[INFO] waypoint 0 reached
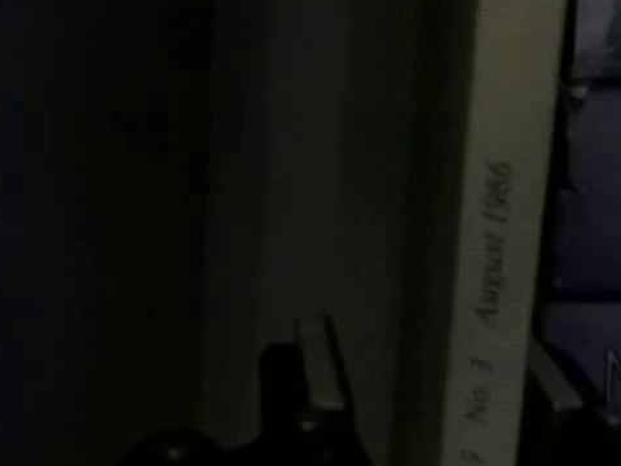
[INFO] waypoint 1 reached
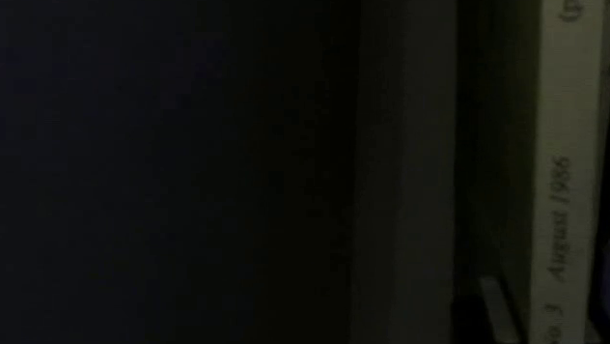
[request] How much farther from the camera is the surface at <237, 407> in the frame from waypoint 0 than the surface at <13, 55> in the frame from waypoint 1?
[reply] 10.5 inches
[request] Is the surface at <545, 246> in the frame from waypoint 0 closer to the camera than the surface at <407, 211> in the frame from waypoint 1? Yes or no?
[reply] yes
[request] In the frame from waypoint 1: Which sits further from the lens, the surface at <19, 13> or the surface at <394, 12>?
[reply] the surface at <394, 12>
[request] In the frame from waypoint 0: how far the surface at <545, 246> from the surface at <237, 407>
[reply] 8.2 inches
